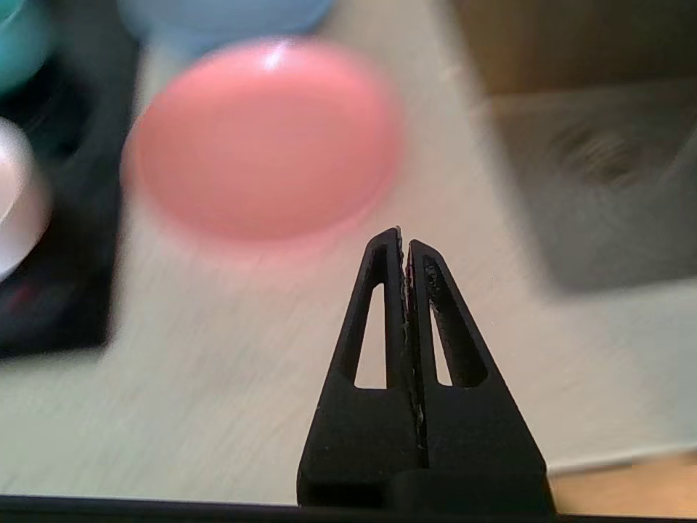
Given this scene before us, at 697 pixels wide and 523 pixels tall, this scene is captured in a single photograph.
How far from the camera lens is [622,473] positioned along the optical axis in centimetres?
27.2

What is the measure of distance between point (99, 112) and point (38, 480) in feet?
0.943

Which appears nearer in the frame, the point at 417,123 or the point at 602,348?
the point at 602,348

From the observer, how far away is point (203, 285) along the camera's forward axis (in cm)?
32.5

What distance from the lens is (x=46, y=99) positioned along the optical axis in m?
0.413

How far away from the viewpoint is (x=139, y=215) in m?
0.353

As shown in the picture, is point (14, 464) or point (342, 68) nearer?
point (14, 464)

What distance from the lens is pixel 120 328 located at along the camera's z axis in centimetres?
31.2

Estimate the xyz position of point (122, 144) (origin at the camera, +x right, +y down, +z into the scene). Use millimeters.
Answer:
(-183, -95, 386)

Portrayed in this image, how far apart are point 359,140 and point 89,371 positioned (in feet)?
0.826

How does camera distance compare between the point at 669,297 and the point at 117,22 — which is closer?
the point at 669,297

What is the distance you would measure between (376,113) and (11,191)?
0.281 metres

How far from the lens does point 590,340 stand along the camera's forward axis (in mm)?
299

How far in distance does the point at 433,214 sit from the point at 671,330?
0.172 meters

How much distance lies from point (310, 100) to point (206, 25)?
0.507 ft

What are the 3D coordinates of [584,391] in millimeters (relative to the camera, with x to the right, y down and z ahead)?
(144, 79, 286)

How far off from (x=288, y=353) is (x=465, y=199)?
0.558 ft

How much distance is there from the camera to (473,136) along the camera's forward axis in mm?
378

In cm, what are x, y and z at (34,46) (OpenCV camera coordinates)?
(-26.8, -18.3, 40.6)

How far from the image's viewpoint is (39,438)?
0.926ft

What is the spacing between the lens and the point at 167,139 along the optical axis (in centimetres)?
37.3
